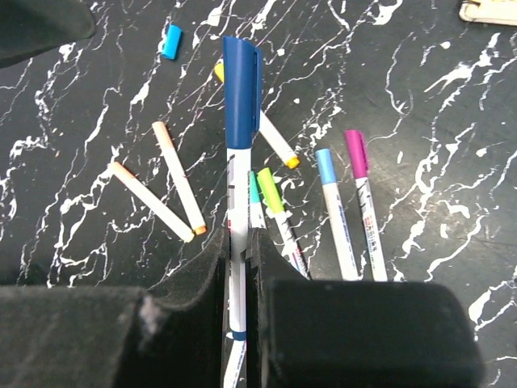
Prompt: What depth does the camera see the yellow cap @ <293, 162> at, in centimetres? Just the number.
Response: 28.1

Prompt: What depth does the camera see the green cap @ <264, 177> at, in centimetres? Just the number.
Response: 28.8

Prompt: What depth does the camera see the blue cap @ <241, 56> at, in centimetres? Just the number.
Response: 11.7

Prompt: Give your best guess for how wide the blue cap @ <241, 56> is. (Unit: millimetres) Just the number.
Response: 15

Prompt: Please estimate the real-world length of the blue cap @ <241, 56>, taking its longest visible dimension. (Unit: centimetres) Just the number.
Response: 4.0

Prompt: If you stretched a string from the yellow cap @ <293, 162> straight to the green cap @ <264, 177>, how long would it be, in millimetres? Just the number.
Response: 30

